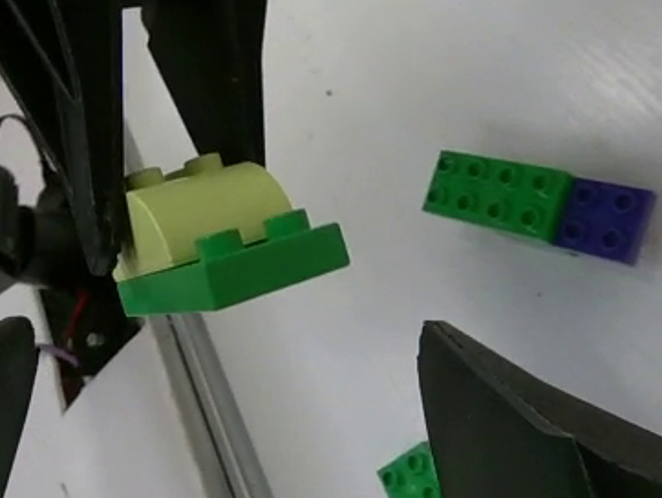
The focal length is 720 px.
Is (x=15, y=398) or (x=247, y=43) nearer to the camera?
(x=15, y=398)

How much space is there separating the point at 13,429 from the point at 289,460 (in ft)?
0.992

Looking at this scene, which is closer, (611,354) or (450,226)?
(611,354)

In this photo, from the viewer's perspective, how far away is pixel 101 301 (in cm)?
55.0

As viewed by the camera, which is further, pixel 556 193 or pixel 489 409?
pixel 556 193

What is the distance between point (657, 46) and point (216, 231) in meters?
0.269

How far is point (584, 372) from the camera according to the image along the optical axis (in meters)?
0.330

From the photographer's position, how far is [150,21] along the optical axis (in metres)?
0.203

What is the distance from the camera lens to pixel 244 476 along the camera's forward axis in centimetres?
43.8

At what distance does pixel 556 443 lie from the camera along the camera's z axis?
0.283ft

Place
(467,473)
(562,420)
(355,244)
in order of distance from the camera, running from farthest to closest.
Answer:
(355,244), (467,473), (562,420)

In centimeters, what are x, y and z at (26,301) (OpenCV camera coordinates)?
(-27.8, 4.8, 63.1)

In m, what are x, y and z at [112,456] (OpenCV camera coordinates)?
(-0.161, 0.153, 0.514)

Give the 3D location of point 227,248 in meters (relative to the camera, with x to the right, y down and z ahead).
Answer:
(-0.020, 0.000, 0.140)

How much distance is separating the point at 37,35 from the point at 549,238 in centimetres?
22.6

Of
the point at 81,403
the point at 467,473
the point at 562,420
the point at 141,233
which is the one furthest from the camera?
the point at 81,403

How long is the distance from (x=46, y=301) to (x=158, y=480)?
0.716 feet

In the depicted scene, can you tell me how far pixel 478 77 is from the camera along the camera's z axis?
1.290 feet

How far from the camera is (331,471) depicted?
0.400 m

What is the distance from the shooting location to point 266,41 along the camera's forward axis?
506 mm

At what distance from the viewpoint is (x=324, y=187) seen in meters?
0.444

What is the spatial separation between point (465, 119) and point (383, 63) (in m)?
0.073

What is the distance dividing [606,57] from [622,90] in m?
0.019
